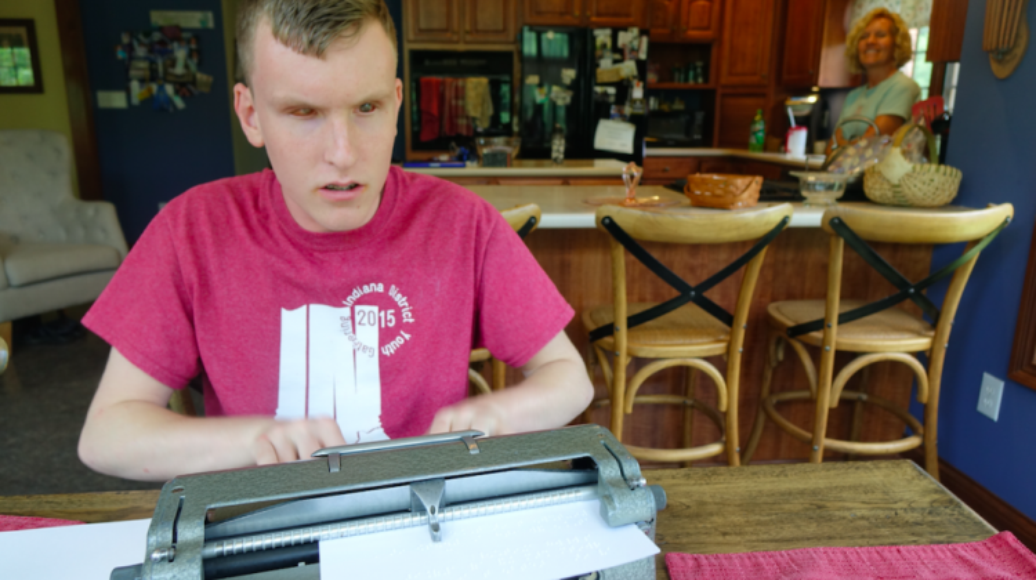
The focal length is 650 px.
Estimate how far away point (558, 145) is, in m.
4.020
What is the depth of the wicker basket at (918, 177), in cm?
199.0
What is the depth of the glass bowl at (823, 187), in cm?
205.5
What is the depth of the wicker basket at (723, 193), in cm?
189.0
